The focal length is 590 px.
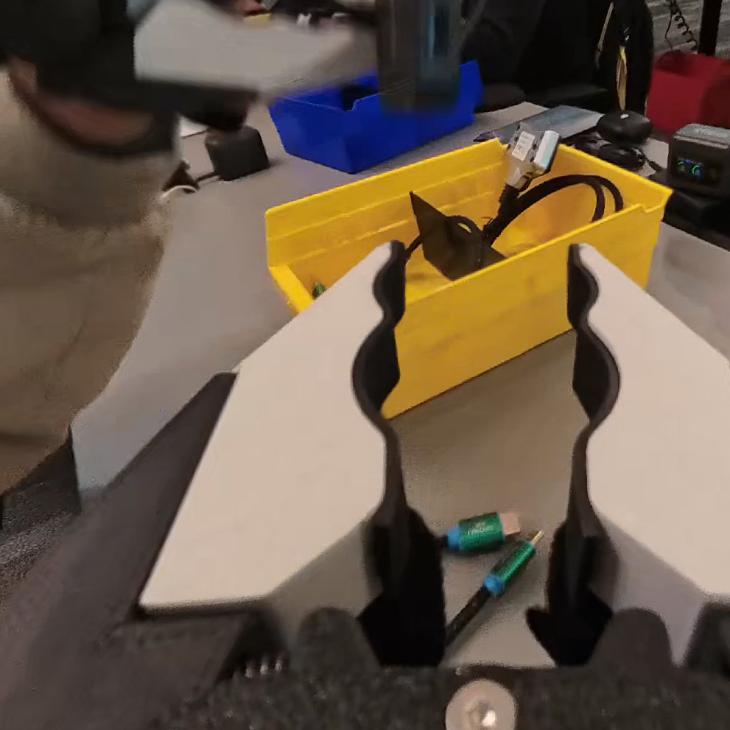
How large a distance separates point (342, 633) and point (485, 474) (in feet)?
1.137

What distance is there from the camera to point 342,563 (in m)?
0.072

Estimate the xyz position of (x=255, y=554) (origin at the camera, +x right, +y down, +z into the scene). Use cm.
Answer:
(-1.1, 2.1, 7.3)

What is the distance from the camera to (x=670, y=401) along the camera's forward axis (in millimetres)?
80

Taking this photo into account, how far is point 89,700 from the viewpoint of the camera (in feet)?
0.211

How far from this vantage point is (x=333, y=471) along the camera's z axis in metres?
0.081

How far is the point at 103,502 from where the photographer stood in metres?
0.084

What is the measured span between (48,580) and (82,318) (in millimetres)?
286

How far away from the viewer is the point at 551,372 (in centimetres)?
45.2

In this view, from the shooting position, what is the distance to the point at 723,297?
0.471 metres

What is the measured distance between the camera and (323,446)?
8.5cm

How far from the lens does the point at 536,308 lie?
1.456 feet

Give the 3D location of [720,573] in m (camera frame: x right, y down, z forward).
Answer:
(0.039, 0.023, 0.060)

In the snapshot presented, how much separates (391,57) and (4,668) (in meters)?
0.172

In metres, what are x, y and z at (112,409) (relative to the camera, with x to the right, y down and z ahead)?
(-0.192, 0.031, 0.542)
